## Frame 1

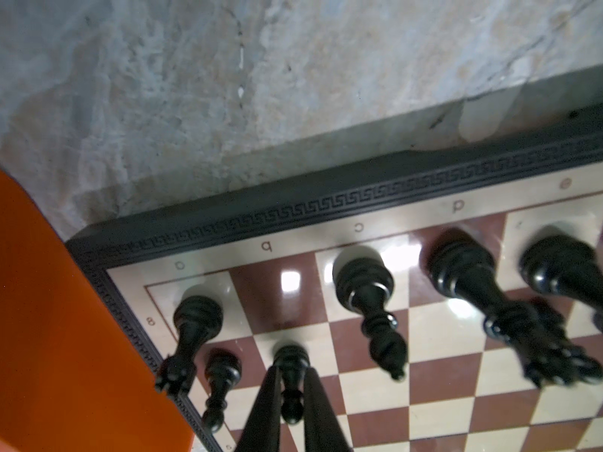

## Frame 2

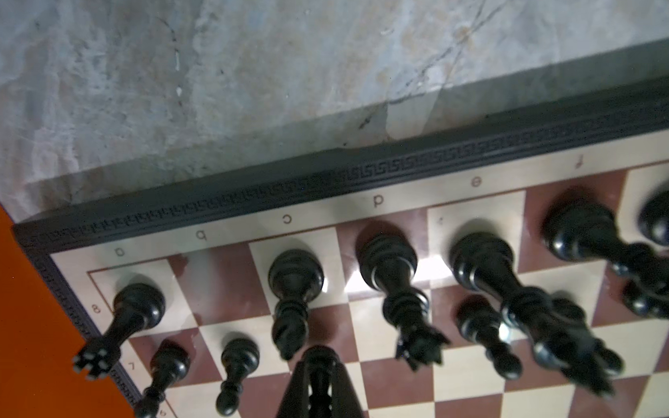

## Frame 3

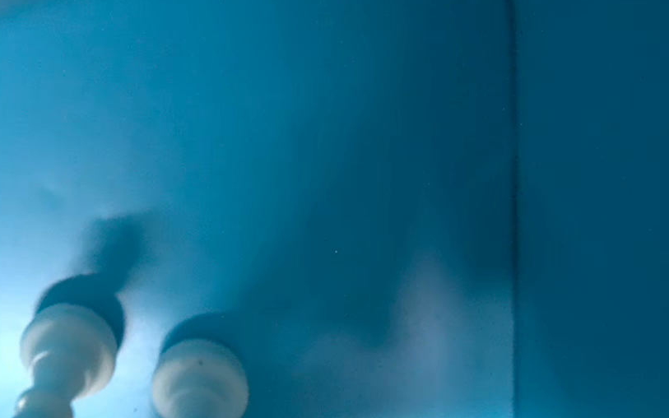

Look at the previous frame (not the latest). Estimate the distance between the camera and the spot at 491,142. 3.4 in
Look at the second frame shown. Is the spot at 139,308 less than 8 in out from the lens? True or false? true
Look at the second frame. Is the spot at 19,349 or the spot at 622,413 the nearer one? the spot at 19,349
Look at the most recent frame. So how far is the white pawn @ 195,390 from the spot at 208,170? 1.3 in
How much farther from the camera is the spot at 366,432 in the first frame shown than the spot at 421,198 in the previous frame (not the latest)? 1.8 in
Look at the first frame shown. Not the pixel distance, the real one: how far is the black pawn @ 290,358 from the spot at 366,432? 2.9 in
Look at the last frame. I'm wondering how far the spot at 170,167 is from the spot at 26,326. 1.4 in
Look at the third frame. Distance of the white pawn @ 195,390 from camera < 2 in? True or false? false
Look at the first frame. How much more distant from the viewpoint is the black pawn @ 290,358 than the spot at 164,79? 1.0 in
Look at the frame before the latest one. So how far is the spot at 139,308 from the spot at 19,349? 2.1 in
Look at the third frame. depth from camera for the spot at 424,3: 2.9 in
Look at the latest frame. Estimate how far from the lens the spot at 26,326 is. 3.2 in
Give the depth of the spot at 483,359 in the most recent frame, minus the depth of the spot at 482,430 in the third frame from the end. -1.7 in
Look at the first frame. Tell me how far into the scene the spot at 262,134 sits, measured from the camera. 3.3 in
